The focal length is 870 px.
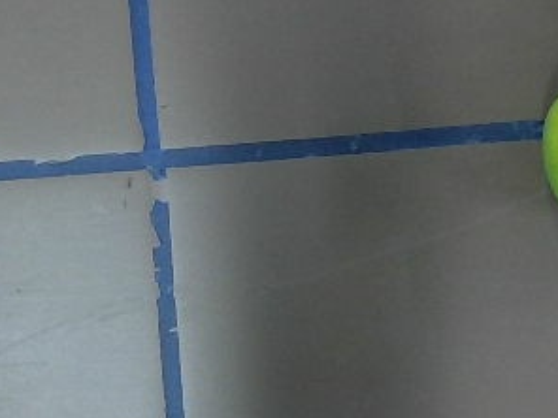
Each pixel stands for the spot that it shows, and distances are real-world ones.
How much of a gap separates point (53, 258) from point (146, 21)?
13.4cm

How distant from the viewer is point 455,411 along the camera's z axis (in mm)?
472

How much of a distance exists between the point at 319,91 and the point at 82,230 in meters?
0.14

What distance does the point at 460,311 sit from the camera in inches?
18.47

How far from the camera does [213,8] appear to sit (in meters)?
0.45

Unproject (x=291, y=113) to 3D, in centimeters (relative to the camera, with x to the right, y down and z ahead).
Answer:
(0.6, -4.9, 45.7)

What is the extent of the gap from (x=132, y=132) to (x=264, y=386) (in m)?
0.15

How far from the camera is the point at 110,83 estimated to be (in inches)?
17.71

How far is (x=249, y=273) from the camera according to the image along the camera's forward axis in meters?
0.46

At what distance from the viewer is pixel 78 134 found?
1.478ft

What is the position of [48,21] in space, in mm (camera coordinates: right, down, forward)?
(-120, -98, 446)

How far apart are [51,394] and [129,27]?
20.0 centimetres

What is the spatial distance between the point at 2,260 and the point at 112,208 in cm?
6.5

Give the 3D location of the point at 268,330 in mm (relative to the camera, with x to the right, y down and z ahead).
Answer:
(-6, 64, 464)

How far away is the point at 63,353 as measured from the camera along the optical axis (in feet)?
1.50

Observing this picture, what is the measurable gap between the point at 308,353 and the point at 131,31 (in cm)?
19.3

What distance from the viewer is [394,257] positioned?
0.47 meters

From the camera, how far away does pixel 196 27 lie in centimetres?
45.1
